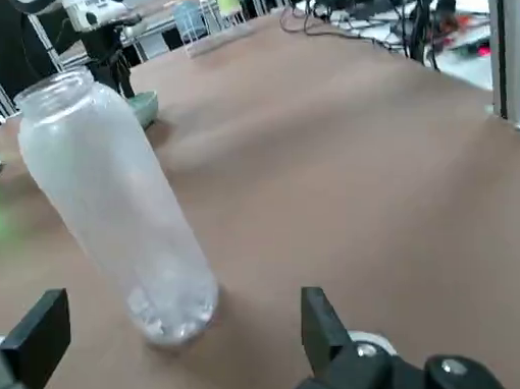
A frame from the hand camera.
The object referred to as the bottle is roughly 24.1 cm long.
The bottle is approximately 8.2 cm in width.
